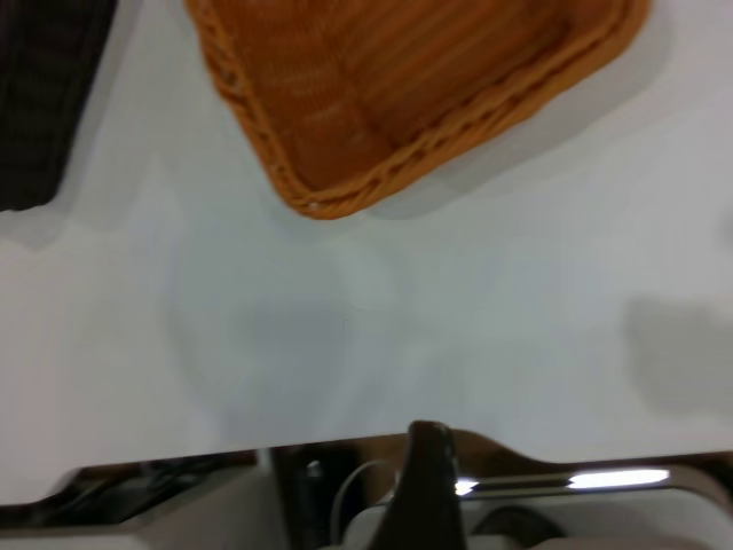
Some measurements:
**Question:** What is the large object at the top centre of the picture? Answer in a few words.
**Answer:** An orange-brown woven basket

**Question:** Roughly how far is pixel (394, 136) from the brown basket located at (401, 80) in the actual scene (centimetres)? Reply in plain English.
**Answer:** My estimate is 3.4 centimeters.

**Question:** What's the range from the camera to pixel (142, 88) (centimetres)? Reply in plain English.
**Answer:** Maybe 50.7 centimeters.

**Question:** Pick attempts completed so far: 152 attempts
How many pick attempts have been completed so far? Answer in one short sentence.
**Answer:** So far, 152 pick attempts have been completed.

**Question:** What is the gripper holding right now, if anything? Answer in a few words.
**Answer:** Nothing

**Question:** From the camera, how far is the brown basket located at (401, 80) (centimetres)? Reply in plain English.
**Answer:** Roughly 42.3 centimeters from the viewpoint.

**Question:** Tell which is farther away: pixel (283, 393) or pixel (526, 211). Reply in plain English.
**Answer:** That would be pixel (283, 393).

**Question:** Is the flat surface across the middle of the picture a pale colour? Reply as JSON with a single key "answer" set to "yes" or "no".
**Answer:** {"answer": "yes"}

